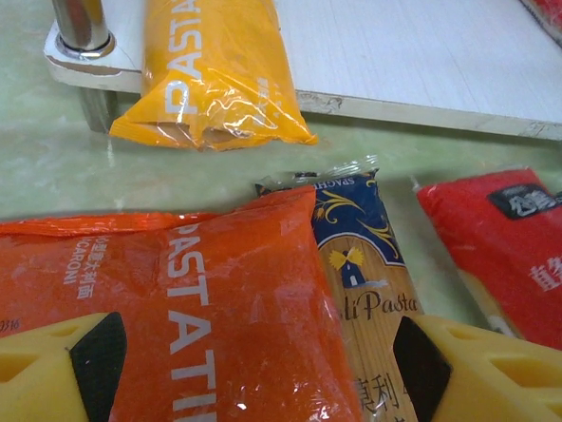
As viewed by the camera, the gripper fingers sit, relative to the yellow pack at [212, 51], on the right.
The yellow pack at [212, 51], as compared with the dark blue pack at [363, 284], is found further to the left in the image.
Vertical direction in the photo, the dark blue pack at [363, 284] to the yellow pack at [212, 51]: up.
